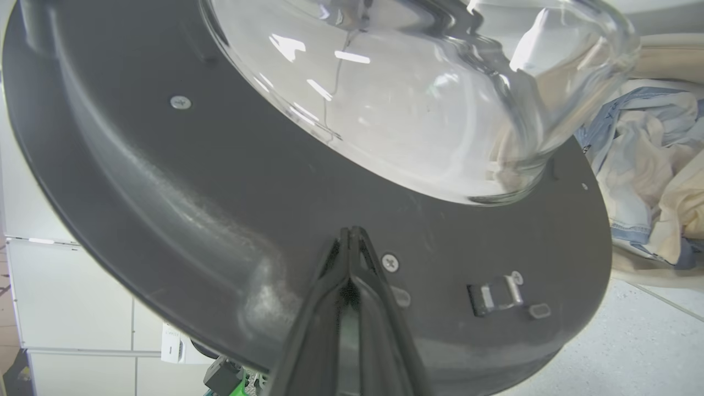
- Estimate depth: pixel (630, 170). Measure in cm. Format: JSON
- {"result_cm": 33.8}
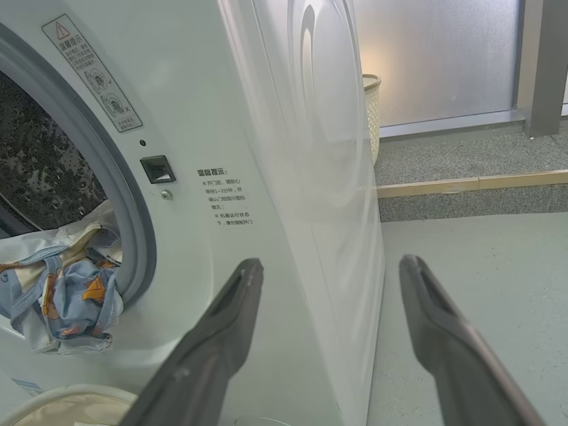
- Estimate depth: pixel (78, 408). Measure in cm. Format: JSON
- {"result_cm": 50.4}
